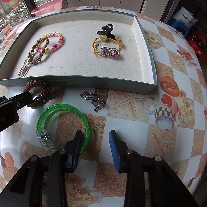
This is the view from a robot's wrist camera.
1. Depth reading at the point at (123,66), in mm? Tell me briefly.
Approximately 151 mm.
2. Please identify which of the point at (119,36) and the crystal brooch @ (93,97) is nearest the camera. Tell me briefly.
I'd say the crystal brooch @ (93,97).
3. Distance from camera: which is greater, the point at (15,108) or the shallow box @ (81,82)? Tell me briefly.
The shallow box @ (81,82), by depth.
4. What's the camera's distance to the point at (146,121), in mm? Tell me briefly.
Around 135 mm.
5. What distance is the point at (72,85) from the camera at, in mm? Tell me briefly.
Maybe 131 mm.
6. Determine whether the point at (53,37) is positioned at a distance of less than 270 mm from the camera. True or false?
True.
7. How far off is the point at (84,155) from whoever took this picture, in mm? Tell me briefly.
117 mm from the camera.
